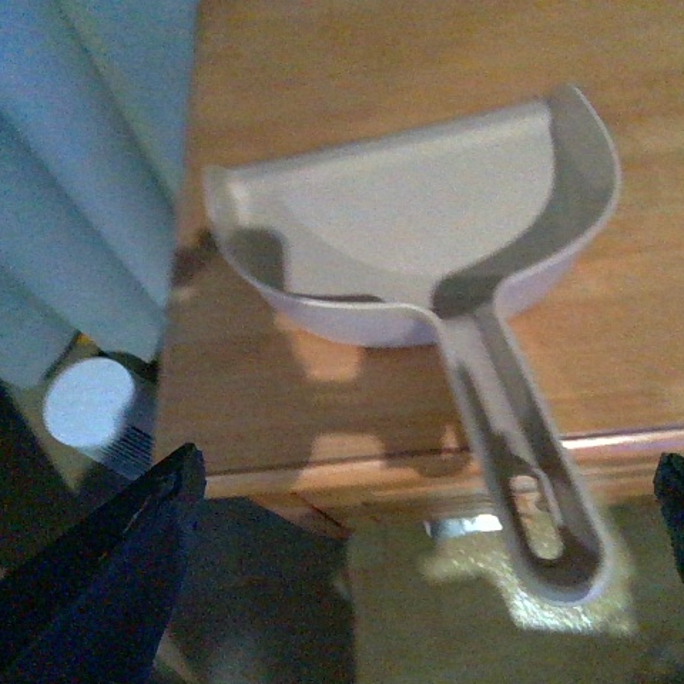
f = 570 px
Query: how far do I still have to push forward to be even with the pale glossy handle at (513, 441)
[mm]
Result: Around 116 millimeters forward.
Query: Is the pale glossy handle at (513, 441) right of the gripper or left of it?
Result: Right, I think.
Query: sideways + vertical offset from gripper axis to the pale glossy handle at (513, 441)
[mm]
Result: You'd move 50 millimeters right and 88 millimeters down.
